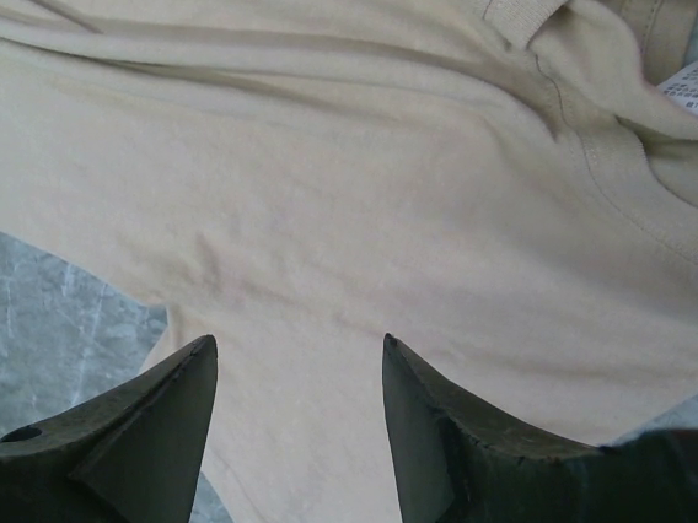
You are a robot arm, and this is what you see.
If the white label @ (680, 87) moves right, does it get farther from the gripper? Reply YES or NO.
Answer:
YES.
In terms of the image's left and right, which way does the white label @ (680, 87) go to reach the cloth @ (313, 173)?
Answer:
Left.
Is the cloth @ (313, 173) supposed to come closer to the camera or go farther from the camera to get to the white label @ (680, 87)?
Answer:
Closer.
Down or up: in the picture, where is the white label @ (680, 87) compared with the cloth @ (313, 173)?
Answer:
Up.
